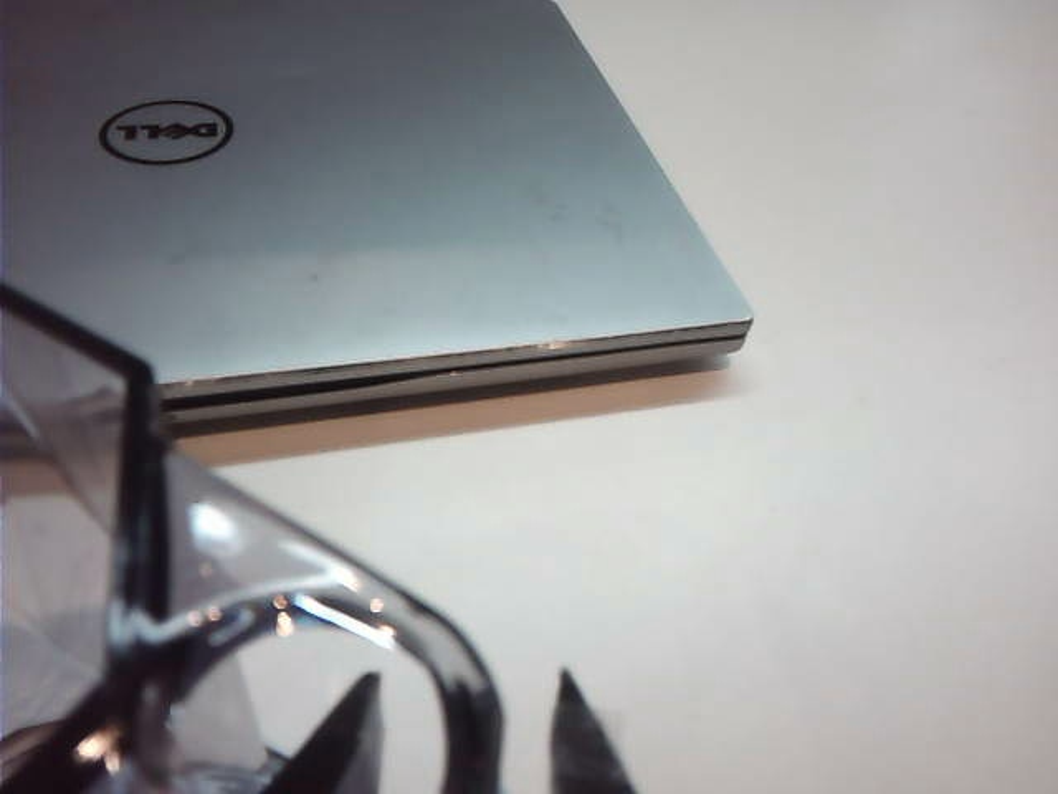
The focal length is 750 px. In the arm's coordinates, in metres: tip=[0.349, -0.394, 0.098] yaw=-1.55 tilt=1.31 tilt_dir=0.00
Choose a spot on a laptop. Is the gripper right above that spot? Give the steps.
Laptop: pixel (314, 202)
Spot straight below the gripper: below the image
Gap right in the image ≈ -0.059 m
Gap up in the image ≈ 0.160 m
Image right, in the arm's axes = (cos(yaw), sin(yaw)) = (cos(-1.55), sin(-1.55)) = (0.021, -1.000)
Image up, in the arm's axes = (-sin(yaw), cos(yaw)) = (1.000, 0.021)
Move = gap right × image right + gap up × image up = -0.059 × (0.021, -1.000) + 0.160 × (1.000, 0.021) = (0.159, 0.062) m
Goal = tip + move = (0.349, -0.394) + (0.159, 0.062) = (0.508, -0.332) m
Distance to move = √(0.159² + 0.062²) = 0.171 m
Lined up (within 0.02 m)? 0.171 ≥ 0.02, so no
